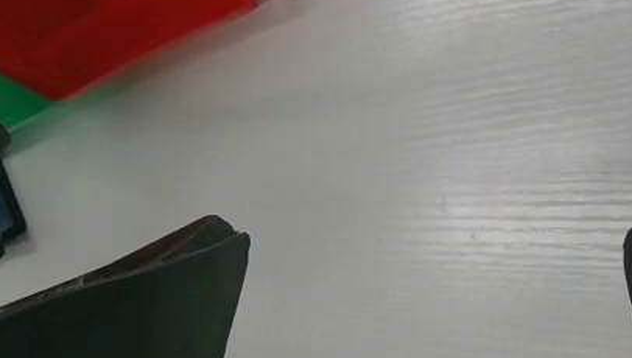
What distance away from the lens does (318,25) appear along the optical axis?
0.27 m

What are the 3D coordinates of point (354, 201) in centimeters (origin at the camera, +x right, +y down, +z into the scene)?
(1.7, 0.9, 28.4)

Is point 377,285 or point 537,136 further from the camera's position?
point 377,285

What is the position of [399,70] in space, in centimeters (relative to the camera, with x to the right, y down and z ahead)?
(3.3, -4.2, 25.7)

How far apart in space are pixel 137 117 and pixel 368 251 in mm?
137

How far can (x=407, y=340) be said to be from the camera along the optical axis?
0.935ft

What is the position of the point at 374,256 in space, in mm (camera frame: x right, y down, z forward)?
(26, 32, 284)

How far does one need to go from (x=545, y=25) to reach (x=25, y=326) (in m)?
0.18

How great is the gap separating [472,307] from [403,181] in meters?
0.06

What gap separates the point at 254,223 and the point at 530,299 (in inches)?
5.19

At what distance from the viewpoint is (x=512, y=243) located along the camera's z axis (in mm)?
246

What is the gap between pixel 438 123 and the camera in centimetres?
25.2

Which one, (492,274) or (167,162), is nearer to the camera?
(492,274)

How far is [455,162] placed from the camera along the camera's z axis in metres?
0.25

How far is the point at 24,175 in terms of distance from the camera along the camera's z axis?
1.345 ft

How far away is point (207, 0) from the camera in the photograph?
262mm

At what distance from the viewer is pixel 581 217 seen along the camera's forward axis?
0.23 metres

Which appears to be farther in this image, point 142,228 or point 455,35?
point 142,228

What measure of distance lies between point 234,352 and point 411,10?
7.62 inches

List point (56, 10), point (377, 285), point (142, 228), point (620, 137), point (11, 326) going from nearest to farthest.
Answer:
point (11, 326) → point (620, 137) → point (377, 285) → point (56, 10) → point (142, 228)

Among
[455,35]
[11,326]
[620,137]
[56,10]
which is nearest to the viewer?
[11,326]

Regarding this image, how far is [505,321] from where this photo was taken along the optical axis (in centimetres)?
25.6
